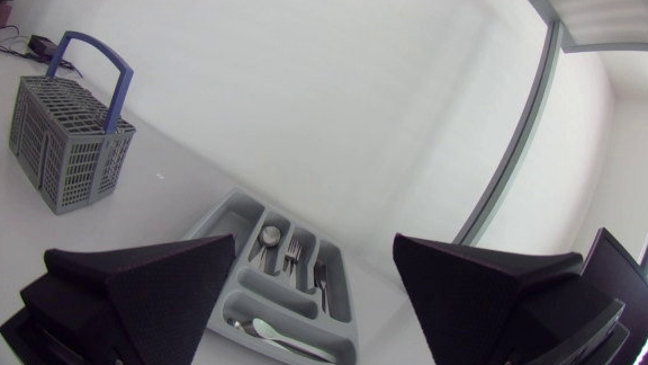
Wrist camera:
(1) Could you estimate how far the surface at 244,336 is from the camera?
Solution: around 23.3 centimeters
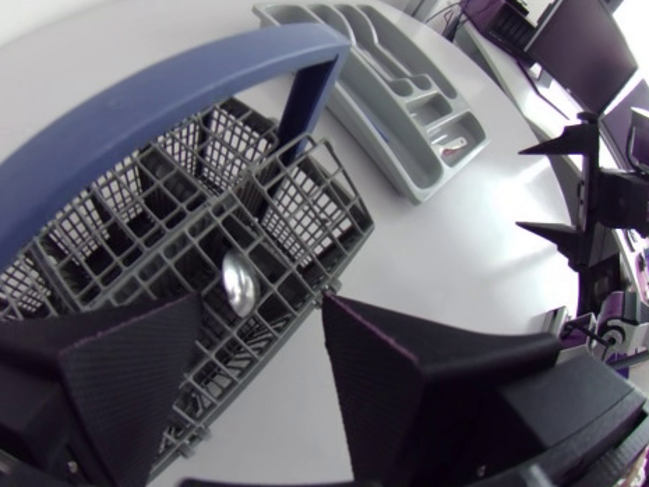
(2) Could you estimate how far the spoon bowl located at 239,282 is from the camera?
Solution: around 13.8 centimeters
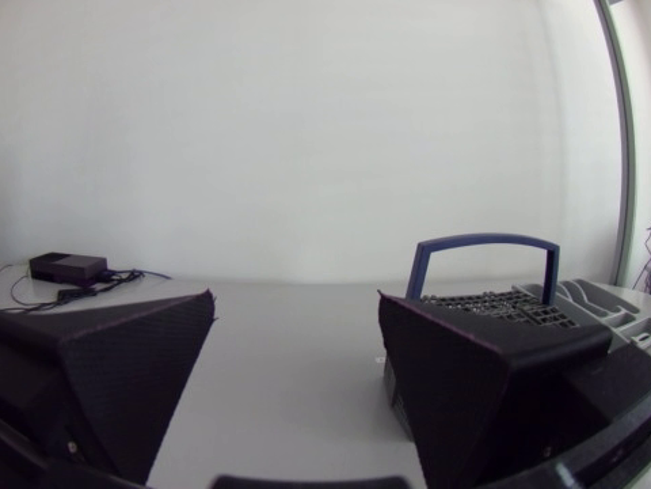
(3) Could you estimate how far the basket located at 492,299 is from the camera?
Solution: around 36.1 centimeters
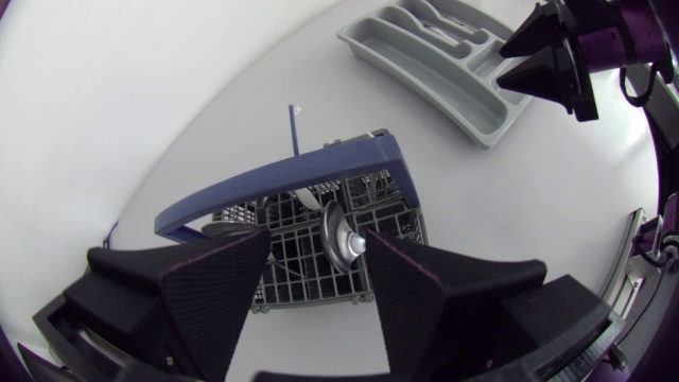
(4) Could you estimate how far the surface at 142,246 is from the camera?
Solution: around 47.6 centimeters
